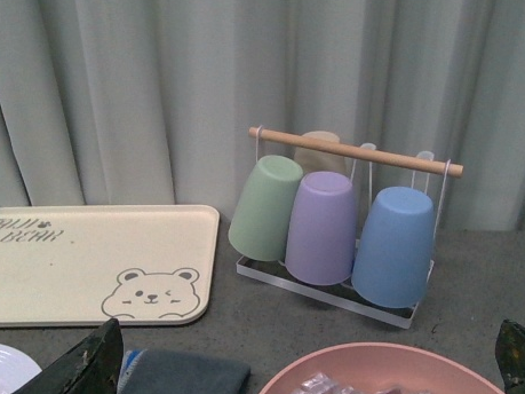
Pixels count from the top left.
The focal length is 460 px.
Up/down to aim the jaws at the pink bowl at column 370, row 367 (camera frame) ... Down.
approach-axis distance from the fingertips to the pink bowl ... 7.1 inches.
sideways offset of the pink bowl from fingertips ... 3.0 inches to the right.
